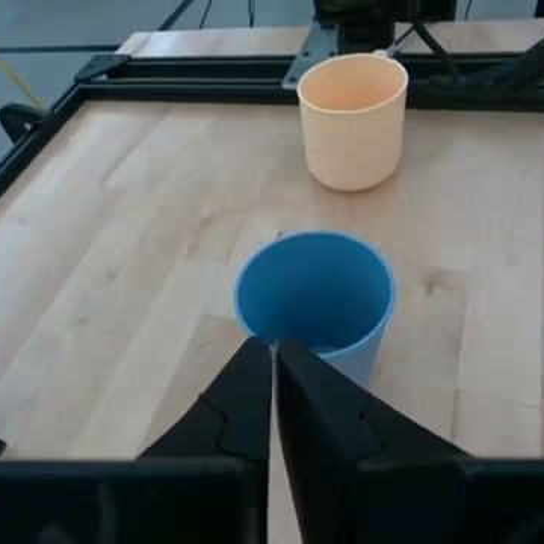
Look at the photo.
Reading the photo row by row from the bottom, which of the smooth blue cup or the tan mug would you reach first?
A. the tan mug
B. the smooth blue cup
B. the smooth blue cup
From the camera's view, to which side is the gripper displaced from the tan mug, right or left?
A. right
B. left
B. left
